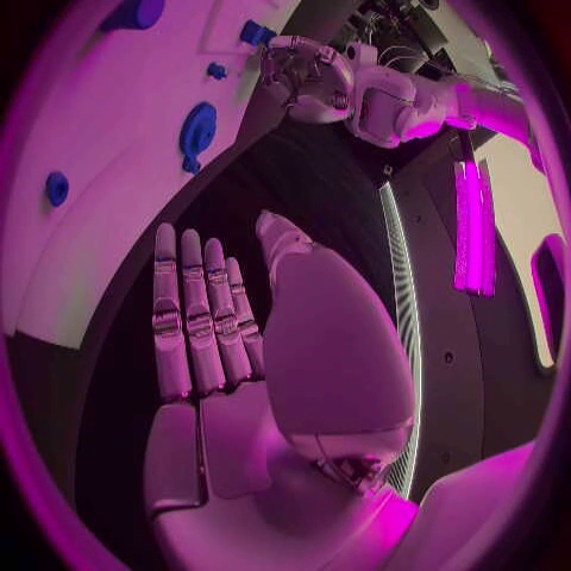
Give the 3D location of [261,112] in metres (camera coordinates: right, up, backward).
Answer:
(-0.052, 0.365, -0.327)

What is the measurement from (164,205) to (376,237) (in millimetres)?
1745

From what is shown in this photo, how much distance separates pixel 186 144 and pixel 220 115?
3.41 inches

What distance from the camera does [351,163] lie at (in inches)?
69.77

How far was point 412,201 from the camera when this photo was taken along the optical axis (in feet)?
4.941

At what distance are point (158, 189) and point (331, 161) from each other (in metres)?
1.739

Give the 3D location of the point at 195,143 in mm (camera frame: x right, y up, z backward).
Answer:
(-104, 139, -150)

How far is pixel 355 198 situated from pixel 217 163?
61.19 inches

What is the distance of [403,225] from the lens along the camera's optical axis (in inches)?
60.12

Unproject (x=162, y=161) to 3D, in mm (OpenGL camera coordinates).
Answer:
(-133, 111, -129)

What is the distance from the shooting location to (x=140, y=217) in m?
0.142

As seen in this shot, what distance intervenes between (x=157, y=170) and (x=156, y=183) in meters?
0.015

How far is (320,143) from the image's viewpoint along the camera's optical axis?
147.4 centimetres

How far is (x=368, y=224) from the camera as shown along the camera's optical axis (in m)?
1.432

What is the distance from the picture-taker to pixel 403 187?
1.681 metres

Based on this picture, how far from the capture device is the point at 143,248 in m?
0.190

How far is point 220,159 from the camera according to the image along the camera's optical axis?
0.308 metres

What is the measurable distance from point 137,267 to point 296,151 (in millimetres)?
1338
